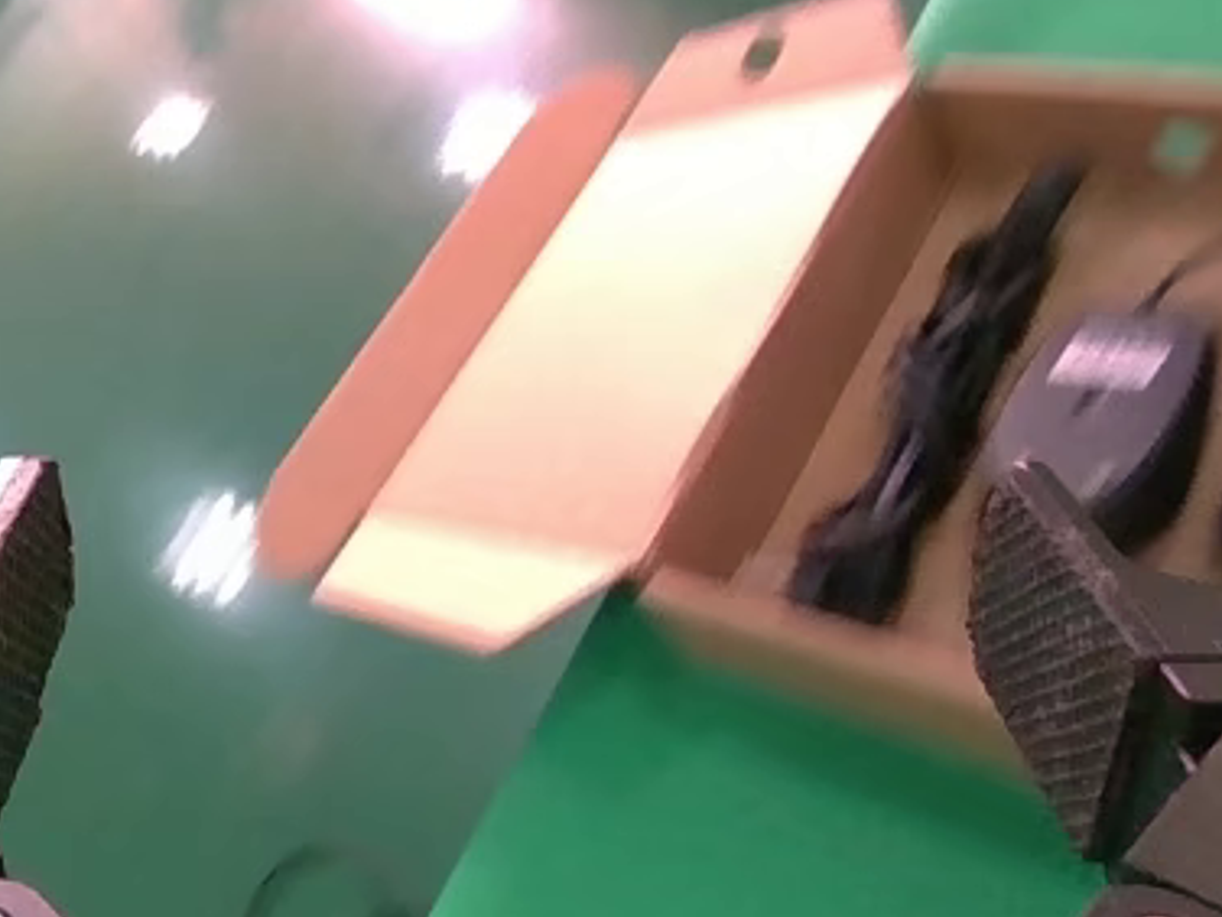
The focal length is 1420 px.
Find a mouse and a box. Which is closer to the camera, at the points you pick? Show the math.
Mouse: pixel (1106, 401), depth ≈ 44.9 cm
Box: pixel (599, 417), depth ≈ 55.2 cm
Comparison: 44.9 < 55.2
Closer to the camera: mouse
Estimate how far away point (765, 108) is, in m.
0.604
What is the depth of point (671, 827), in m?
0.479
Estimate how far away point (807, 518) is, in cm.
51.5
